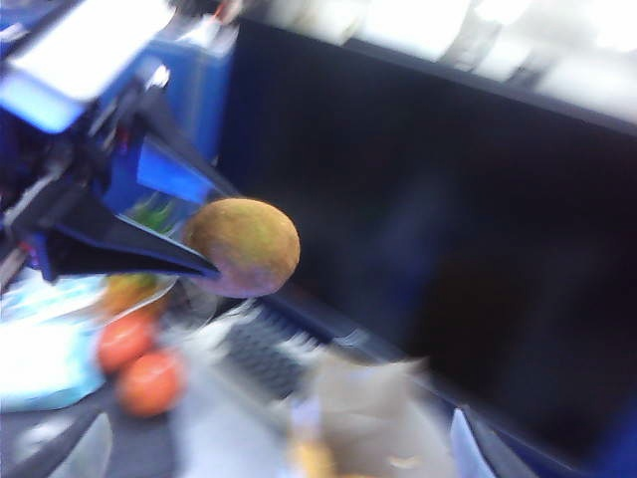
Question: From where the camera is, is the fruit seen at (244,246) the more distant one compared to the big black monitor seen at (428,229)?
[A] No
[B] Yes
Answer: [A] No

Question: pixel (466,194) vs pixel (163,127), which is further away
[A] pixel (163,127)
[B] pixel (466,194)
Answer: [B] pixel (466,194)

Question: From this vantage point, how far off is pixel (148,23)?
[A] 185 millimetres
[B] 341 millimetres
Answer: [A] 185 millimetres

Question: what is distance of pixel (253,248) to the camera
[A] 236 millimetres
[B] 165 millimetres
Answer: [A] 236 millimetres

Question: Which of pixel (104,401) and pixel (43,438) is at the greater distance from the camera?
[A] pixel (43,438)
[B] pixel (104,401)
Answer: [B] pixel (104,401)

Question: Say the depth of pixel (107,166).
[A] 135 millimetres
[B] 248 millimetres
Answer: [B] 248 millimetres

